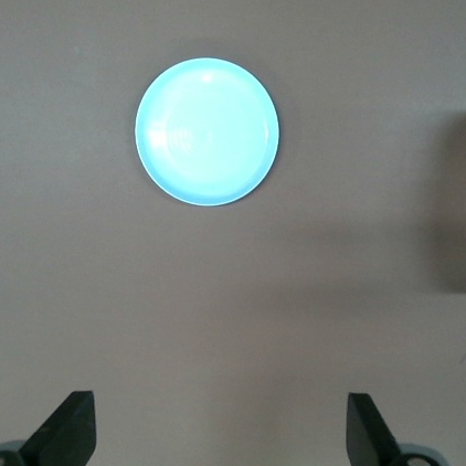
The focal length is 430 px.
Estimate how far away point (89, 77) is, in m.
0.550
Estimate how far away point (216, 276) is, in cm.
60.6
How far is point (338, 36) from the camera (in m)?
0.555
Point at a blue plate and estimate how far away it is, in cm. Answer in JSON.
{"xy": [208, 133], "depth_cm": 56.4}
